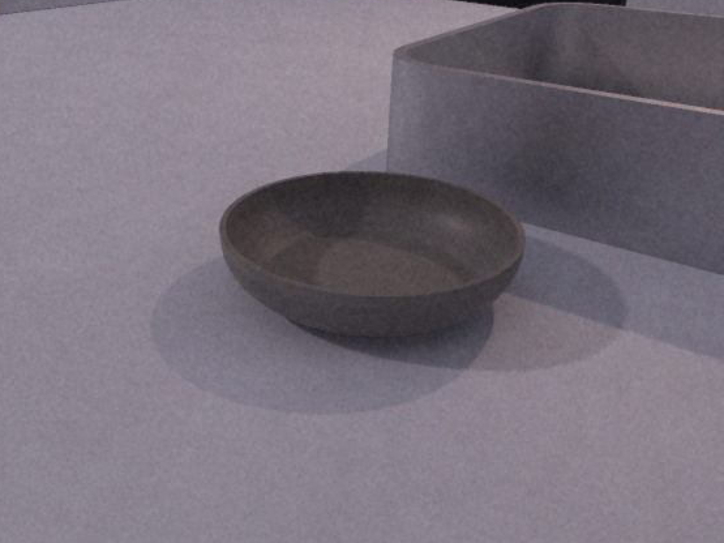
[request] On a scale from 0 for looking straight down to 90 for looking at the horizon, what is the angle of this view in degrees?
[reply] 63
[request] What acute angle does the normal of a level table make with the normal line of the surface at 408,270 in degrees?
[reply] 0
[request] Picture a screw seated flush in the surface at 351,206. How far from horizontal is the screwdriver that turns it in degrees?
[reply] 35
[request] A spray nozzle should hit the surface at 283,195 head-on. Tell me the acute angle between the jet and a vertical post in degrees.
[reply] 82
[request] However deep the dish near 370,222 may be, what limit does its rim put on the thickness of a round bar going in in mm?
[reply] 141
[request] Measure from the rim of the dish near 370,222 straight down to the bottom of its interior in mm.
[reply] 30
